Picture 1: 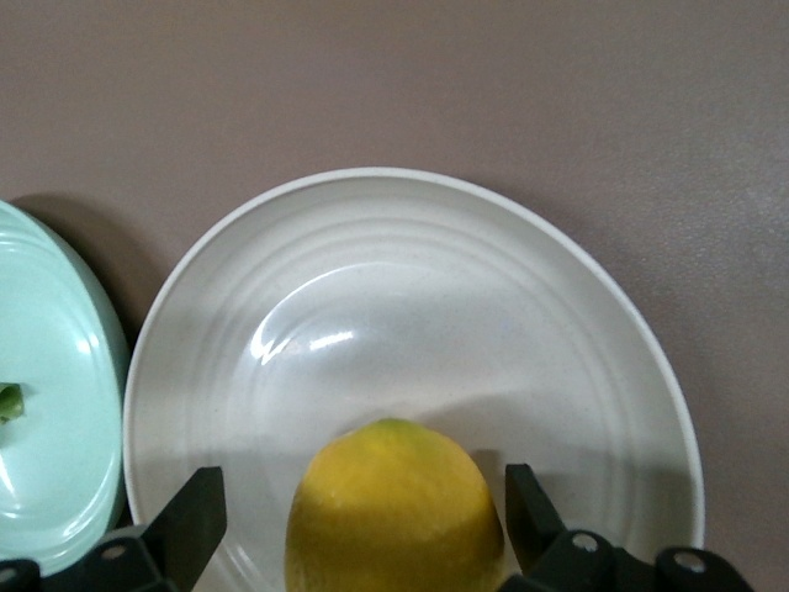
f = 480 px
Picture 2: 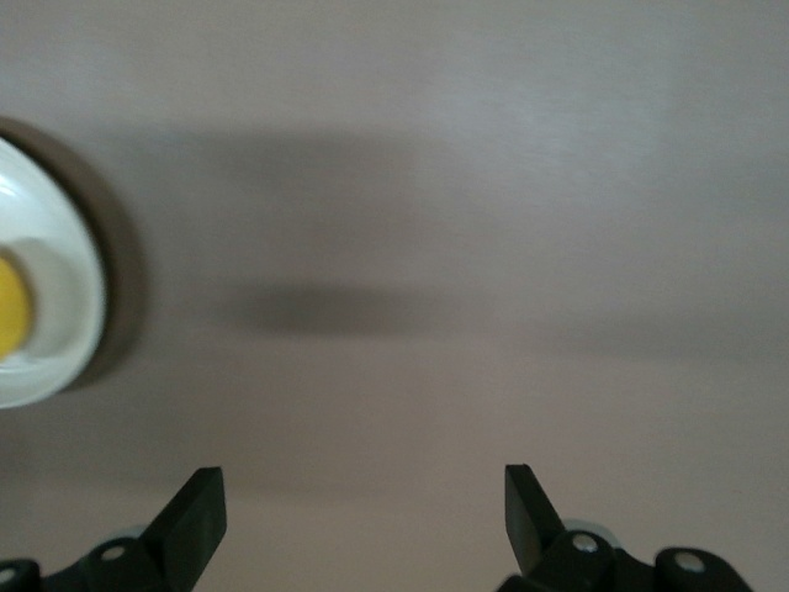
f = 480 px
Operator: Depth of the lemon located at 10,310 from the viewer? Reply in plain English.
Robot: The lemon located at 10,310 lies at roughly 304 mm from the camera.
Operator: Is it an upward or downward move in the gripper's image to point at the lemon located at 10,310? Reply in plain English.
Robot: In the wrist camera image, pointing straight at the lemon located at 10,310 requires the gripper to move up.
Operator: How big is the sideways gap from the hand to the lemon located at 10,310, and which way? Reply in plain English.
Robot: The lateral offset of the lemon located at 10,310 from the gripper fingertips is 237 mm left.
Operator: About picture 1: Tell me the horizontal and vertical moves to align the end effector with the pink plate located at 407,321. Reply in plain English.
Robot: In the wrist camera view, aligning the jaws with the pink plate located at 407,321 takes a move of 14 mm right and 52 mm up.
